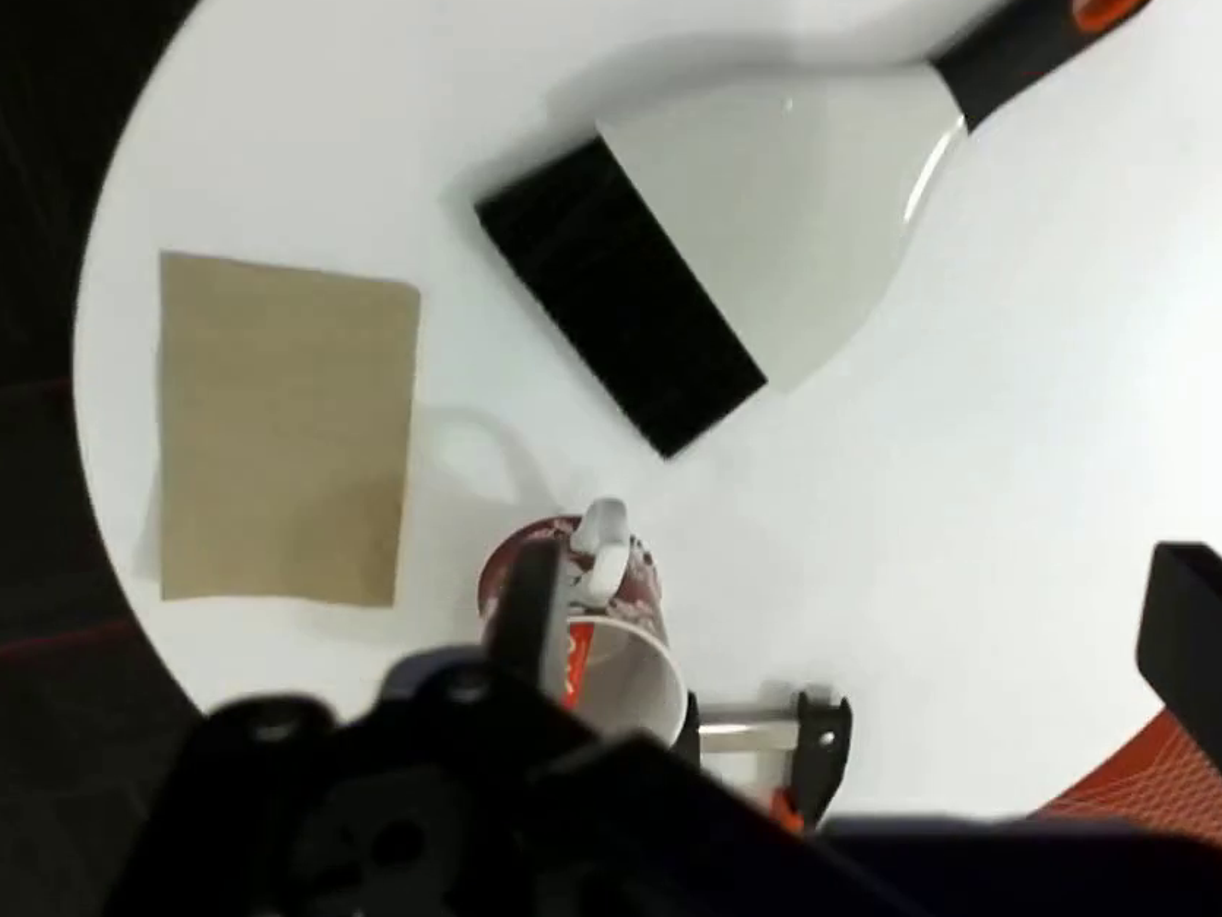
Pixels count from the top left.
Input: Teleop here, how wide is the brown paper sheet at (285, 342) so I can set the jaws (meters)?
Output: Somewhere near 0.11m.
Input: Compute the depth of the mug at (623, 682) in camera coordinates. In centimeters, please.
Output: Somewhere near 52cm.
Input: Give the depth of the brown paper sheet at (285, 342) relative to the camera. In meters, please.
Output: I'd estimate 0.47m.
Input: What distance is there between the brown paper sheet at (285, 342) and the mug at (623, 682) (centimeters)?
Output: Best guess: 22cm.
